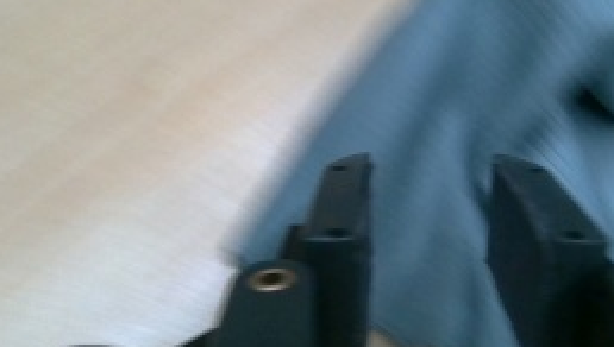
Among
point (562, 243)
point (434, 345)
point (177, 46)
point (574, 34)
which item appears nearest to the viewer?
point (562, 243)

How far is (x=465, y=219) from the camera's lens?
0.425 feet

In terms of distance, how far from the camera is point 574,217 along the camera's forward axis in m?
0.075

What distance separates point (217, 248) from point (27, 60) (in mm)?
90

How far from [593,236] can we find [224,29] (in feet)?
0.442

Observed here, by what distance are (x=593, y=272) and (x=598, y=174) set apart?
3.14 inches

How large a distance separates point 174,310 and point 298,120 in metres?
0.061

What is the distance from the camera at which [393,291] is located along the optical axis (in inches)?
4.99

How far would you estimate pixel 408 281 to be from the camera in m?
0.127

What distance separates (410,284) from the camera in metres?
0.127

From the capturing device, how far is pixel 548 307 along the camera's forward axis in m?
0.071

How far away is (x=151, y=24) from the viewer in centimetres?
17.6

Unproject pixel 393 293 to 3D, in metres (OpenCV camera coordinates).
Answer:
(0.022, 0.030, 0.127)

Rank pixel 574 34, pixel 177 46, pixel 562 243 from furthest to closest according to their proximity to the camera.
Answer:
pixel 177 46
pixel 574 34
pixel 562 243

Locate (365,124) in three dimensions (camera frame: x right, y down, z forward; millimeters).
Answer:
(17, -14, 148)

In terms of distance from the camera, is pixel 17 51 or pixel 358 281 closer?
pixel 358 281

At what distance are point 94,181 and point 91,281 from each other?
0.093ft

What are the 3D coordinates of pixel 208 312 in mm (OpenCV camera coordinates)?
(-23, 34, 130)

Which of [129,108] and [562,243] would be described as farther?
[129,108]

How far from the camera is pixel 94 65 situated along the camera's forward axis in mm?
169

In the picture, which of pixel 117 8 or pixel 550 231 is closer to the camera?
pixel 550 231

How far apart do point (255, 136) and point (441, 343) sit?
7.6cm

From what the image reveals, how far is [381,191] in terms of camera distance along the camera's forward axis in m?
0.134
